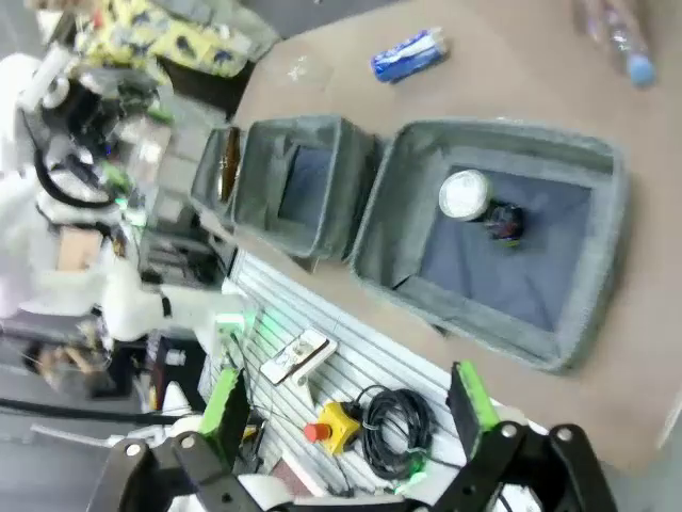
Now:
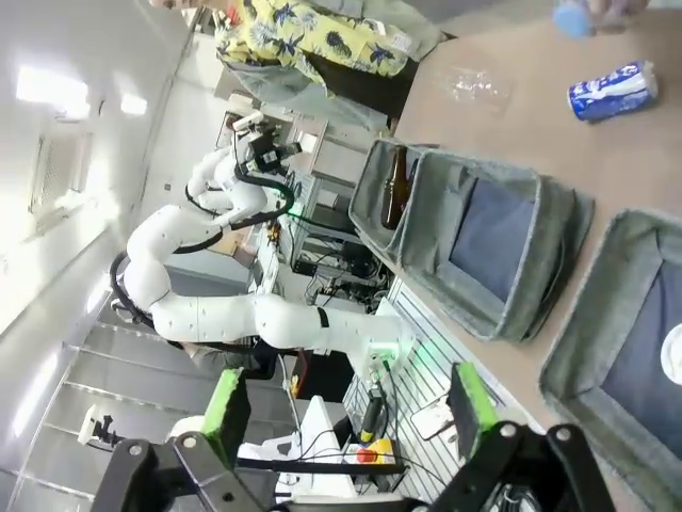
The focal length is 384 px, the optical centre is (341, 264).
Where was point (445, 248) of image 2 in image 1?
[274, 206]
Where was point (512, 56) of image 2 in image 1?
[333, 45]
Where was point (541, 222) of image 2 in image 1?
[344, 150]
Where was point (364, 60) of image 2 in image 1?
[207, 62]
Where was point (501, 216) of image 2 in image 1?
[319, 169]
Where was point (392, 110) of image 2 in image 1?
[230, 107]
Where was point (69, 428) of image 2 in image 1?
out of view
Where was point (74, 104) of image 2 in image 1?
out of view
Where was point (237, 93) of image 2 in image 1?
hidden
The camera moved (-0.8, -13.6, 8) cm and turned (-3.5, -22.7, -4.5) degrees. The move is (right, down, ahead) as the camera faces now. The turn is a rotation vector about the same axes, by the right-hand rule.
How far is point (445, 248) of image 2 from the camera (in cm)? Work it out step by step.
Same point in image 1: (274, 206)
Lens distortion: small
With the camera's turn undone = (274, 206) rotated by (3.5, 22.7, 4.5) degrees = (434, 181)
Disparity in y = 181 - 248 = -67 px
Pixels from centre = 181 - 264 = -83 px
Depth = (focal length × move down - pixels from centre × move ahead) / disparity = (384 × (-13.6) - (-83) × 8) / (-67) = (-5222.4 - (-664)) / (-67) = -4558.4 / (-67) = 68.0 cm
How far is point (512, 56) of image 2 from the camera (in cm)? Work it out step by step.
Same point in image 1: (333, 45)
Lens distortion: too large to triangulate
Depth ≈ 60.6 cm
